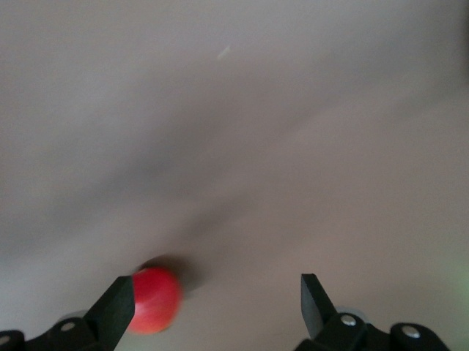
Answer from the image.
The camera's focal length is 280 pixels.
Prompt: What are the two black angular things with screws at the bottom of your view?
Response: They are the fingers of my gripper.

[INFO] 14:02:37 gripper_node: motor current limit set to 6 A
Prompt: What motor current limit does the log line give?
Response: The log gives a motor current limit of 6 A.

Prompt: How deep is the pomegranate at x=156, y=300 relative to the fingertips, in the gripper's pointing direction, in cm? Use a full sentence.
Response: Along the gripper's pointing direction, the pomegranate at x=156, y=300 lies ahead of the fingertips by 15.9 cm.

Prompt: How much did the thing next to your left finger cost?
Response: I can't tell its price from a photo.

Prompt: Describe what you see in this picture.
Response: A rounded red object sits by the left one of my two black gripper fingers, over a plain, blurry greyish surface with soft shadows.

